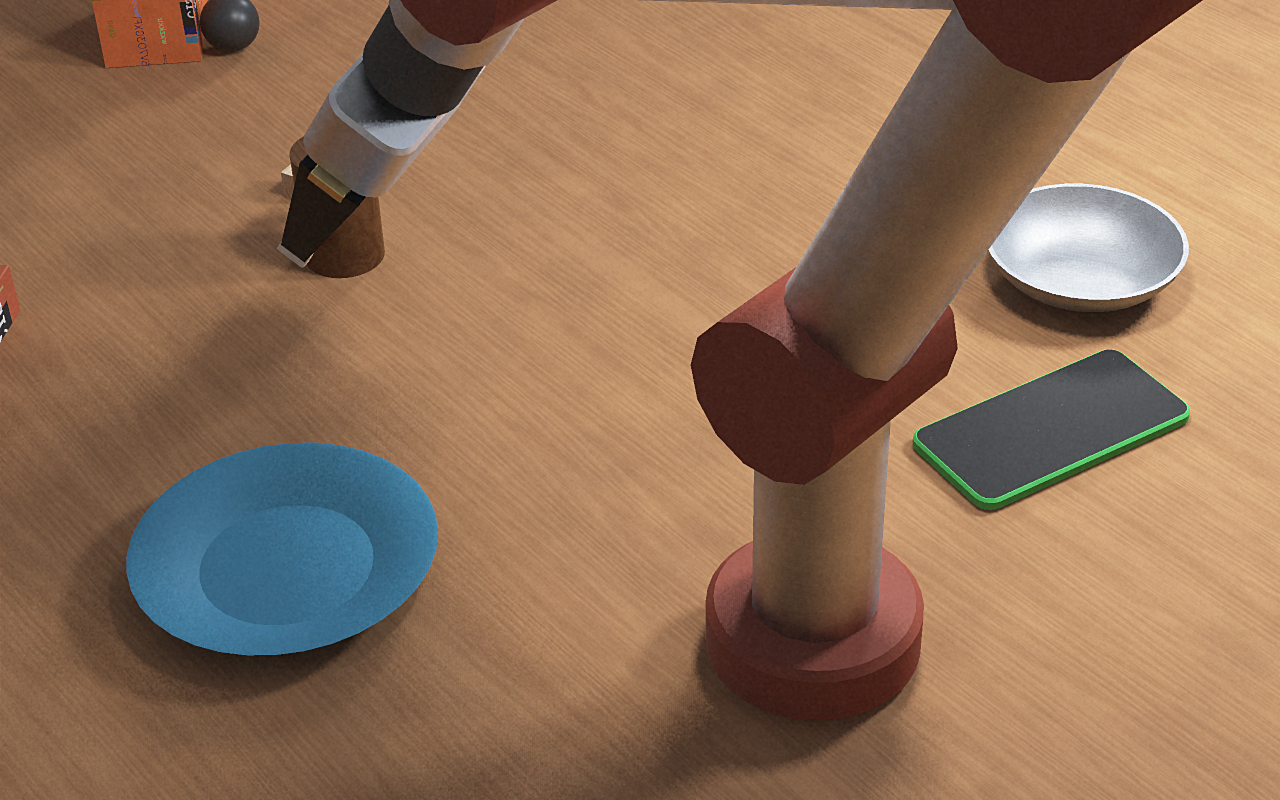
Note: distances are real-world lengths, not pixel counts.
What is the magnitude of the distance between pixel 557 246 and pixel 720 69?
0.795ft

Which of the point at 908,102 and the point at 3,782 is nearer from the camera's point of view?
the point at 908,102

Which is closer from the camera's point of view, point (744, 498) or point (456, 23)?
point (456, 23)

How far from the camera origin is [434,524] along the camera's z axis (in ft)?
3.81

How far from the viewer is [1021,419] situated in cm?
123.5

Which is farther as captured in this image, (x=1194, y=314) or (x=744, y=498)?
(x=1194, y=314)

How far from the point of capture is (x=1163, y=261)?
133.9 centimetres

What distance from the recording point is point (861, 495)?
1.01 m

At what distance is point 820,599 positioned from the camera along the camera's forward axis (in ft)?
3.43

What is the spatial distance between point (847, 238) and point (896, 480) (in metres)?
0.34

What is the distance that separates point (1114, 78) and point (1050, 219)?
20.7cm

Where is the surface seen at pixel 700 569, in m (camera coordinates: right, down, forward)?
(0.032, 0.090, 1.158)

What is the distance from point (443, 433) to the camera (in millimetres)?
1250

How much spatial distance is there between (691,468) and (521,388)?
0.12m

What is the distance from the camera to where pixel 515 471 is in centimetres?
122.2

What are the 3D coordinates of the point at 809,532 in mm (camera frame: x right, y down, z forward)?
(80, 62, 1020)

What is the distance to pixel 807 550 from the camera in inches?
40.47

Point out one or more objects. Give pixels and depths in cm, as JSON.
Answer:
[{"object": "ball", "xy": [229, 24], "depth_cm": 156.1}, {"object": "phone", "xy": [1049, 428], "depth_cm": 122.9}]
